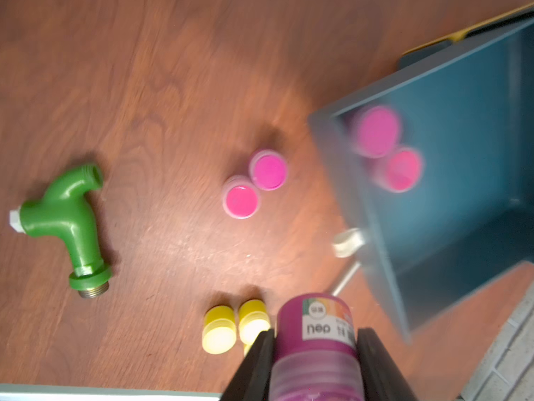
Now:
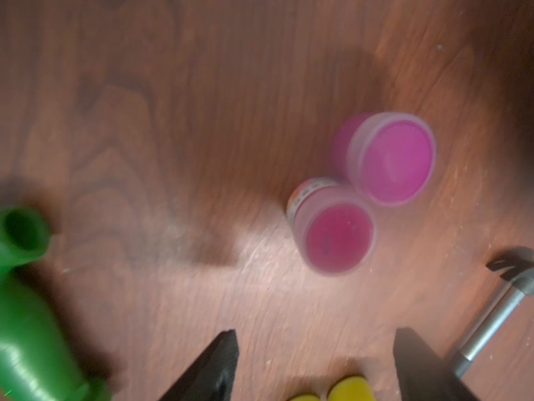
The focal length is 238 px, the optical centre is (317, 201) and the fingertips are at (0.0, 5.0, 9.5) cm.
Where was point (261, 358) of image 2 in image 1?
[199, 273]
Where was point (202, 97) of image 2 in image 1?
[187, 130]
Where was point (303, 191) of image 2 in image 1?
[230, 179]
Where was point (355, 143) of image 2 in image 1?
[252, 161]
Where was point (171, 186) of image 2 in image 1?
[165, 167]
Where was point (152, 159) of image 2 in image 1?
[159, 153]
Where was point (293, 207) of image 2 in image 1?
[224, 185]
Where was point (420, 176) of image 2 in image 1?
[279, 179]
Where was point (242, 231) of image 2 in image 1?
[198, 194]
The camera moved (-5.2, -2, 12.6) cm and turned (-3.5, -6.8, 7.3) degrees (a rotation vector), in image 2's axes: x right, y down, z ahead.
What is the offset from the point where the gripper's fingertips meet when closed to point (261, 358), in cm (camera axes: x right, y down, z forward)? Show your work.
Match in image 1: (199, 273)
Lens distortion: small
With the camera's turn undone = (199, 273) rotated by (3.5, 6.8, -7.3) degrees = (242, 266)
Parallax in y = 266 - 358 = -92 px
Pixels from centre = 266 - 201 = 65 px
Depth = (focal length * move down - pixels from centre * move ahead) / parallax = (238 * (-2) - 65 * 12.6) / (-92) = (-476 - 819) / (-92) = -1295 / (-92) = 14.1 cm
Right of the camera ≈ -3.4 cm
Down from the camera ≈ 8.7 cm
From the fingertips = (right, down, depth) - fingertips = (-3.4, 8.7, 14.1) - (0.0, 5.0, 9.5) = (-3.4, 3.7, 4.6) cm
Is that point where the fingertips would close? no
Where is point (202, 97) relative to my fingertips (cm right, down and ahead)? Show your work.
Match in image 1: (187, 130)
Lens distortion: small, but non-square pixels can throw off triangulation
Estimated depth ≈ 9.3 cm
Right of the camera ≈ -4.5 cm
Down from the camera ≈ -3.8 cm
From the fingertips = (right, down, depth) - fingertips = (-4.5, -3.8, 9.3) - (0.0, 5.0, 9.5) = (-4.5, -8.8, -0.2) cm
Is that point where the fingertips would close? no
